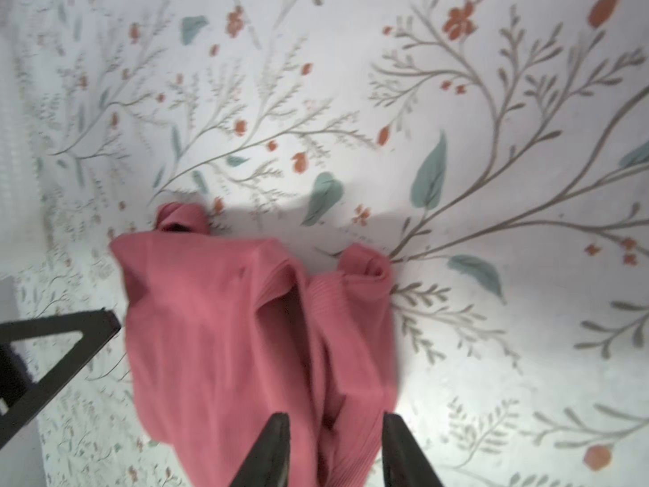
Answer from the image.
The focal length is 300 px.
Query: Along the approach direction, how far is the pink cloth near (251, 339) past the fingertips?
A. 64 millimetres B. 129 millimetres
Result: A. 64 millimetres
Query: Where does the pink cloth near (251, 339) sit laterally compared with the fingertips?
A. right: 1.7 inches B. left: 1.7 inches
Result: B. left: 1.7 inches
